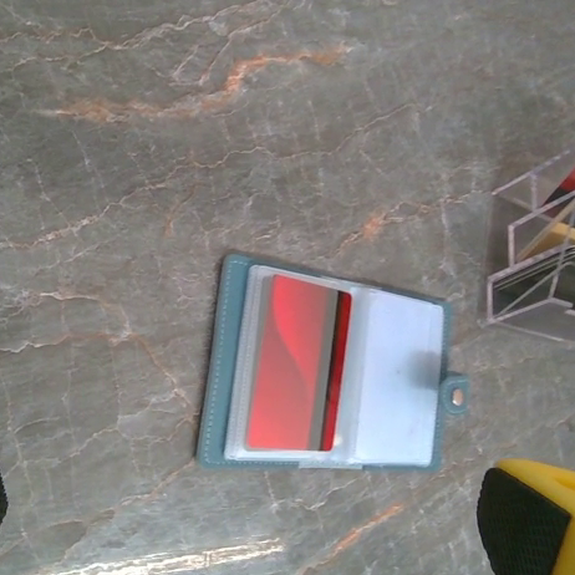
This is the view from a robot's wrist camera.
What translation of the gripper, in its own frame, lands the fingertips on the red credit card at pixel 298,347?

right 29mm, down 60mm, forward 147mm

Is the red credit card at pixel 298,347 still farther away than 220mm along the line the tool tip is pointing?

no

